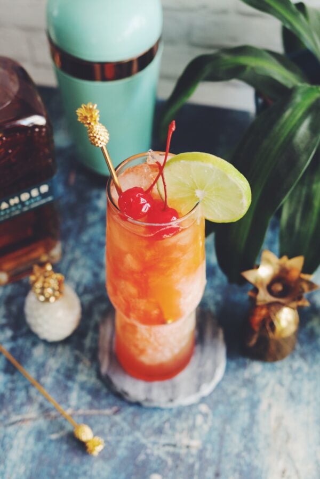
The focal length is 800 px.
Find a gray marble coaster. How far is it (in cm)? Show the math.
Position in the image: (180, 383)
Edge pixels: (102, 375), (224, 362)
Size in the image = sqrt((224 - 102)^2 + (375 - 362)^2) = 123 px
Actual size: about 9.7 cm
Depth = focal length * actual size / size in the image = 800 * 9.7 / 123 = 63.1 cm
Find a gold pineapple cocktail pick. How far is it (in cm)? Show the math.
Position in the image: (97, 135)
Edge pixels: (82, 103), (121, 191)
Size in the image = sqrt((121 - 82)^2 + (191 - 103)^2) = 96 px
Actual size: about 5.9 cm
Depth = focal length * actual size / size in the image = 800 * 5.9 / 96 = 49.2 cm
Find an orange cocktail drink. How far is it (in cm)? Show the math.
Position in the image: (152, 279)
Edge pixels: (143, 153), (160, 378)
Size in the image = sqrt((160 - 143)^2 + (378 - 153)^2) = 226 px
Actual size: about 15.6 cm
Depth = focal length * actual size / size in the image = 800 * 15.6 / 226 = 55.2 cm
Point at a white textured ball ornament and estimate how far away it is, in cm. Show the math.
Position in the image: (53, 315)
Edge pixels: (26, 320), (80, 310)
Size in the image = sqrt((80 - 26)^2 + (320 - 310)^2) = 55 px
Actual size: about 4.4 cm
Depth = focal length * actual size / size in the image = 800 * 4.4 / 55 = 64.0 cm
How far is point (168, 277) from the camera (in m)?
0.54
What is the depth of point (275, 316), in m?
0.60
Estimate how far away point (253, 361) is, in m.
0.65
